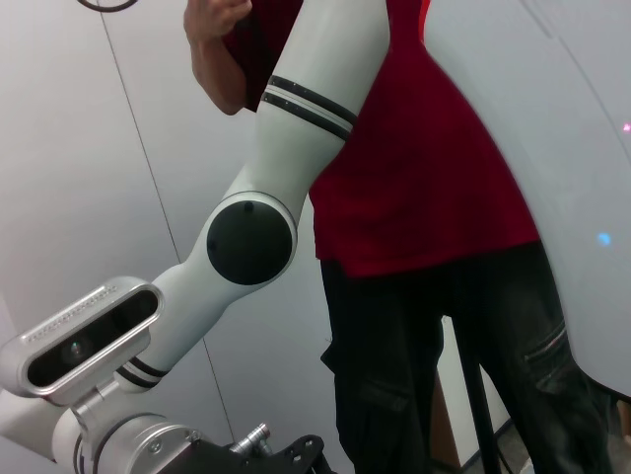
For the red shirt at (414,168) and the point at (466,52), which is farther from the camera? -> Looking at the red shirt at (414,168) and the point at (466,52), the one further back is the red shirt at (414,168).
